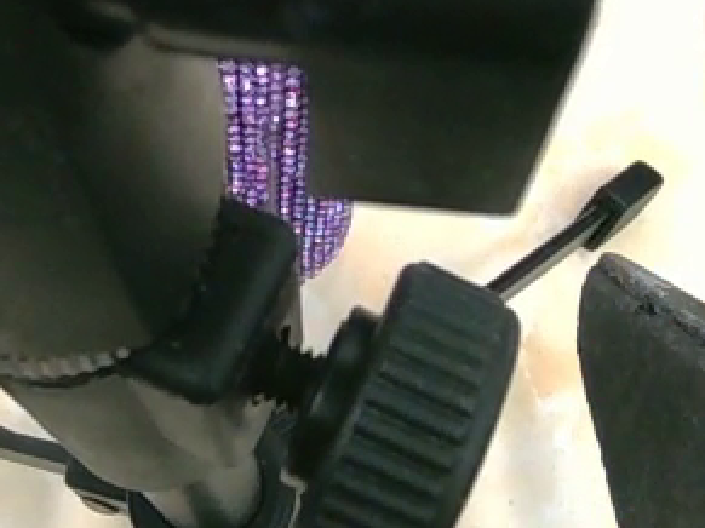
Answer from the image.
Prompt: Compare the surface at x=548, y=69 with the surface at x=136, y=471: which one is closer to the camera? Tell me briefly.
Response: the surface at x=548, y=69

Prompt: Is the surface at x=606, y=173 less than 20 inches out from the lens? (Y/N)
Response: Y

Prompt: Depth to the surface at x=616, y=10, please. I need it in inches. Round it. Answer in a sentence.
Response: That's 10 inches.

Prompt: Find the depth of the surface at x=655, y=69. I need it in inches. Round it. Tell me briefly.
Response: Close to 10 inches.

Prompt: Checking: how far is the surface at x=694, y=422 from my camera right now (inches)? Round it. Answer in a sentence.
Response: That's 4 inches.

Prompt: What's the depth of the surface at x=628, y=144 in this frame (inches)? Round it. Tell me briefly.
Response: About 10 inches.

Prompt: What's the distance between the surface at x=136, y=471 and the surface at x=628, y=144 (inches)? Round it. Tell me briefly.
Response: 7 inches or so.

